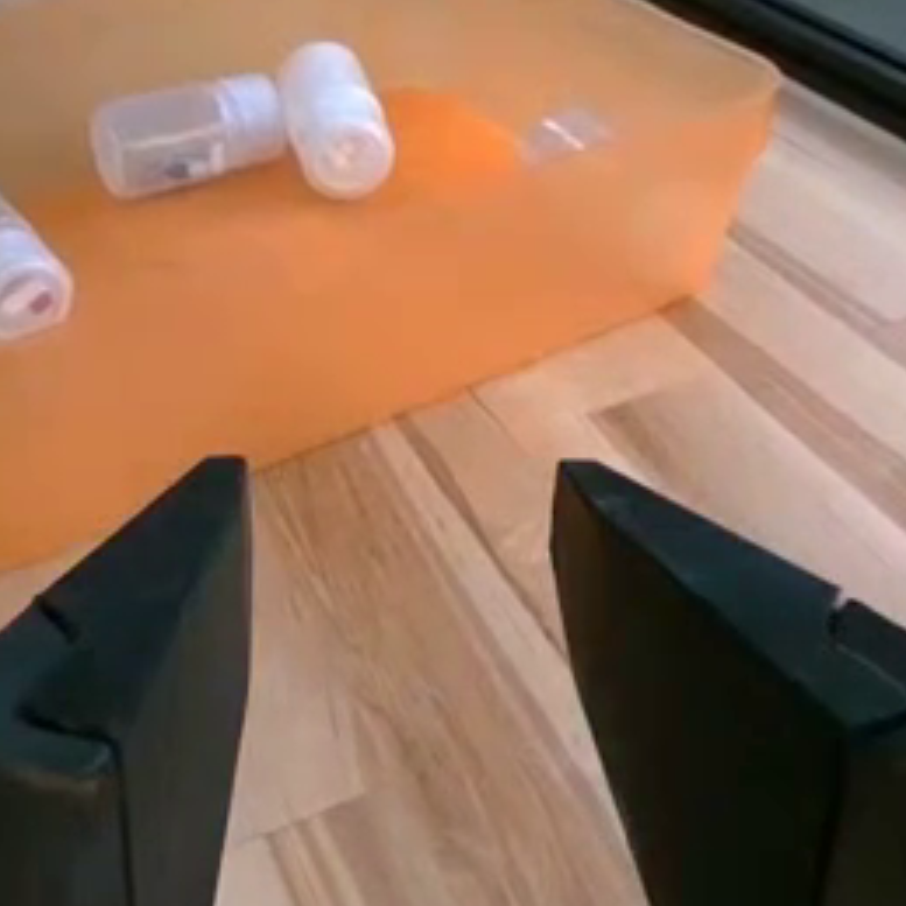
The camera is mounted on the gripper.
I need the width of the white pill bottle at (334, 110). (in centimetres) Tell me briefly.
=> Something like 3.0 centimetres.
How far does the camera sit from the orange basket? (in centimetres) Answer in a sentence.
=> The depth is 24.8 centimetres.
distance the orange basket at (285, 309) and the white pill bottle at (334, 110)
(in centimetres) Tell me briefly.
=> ~13.1 centimetres
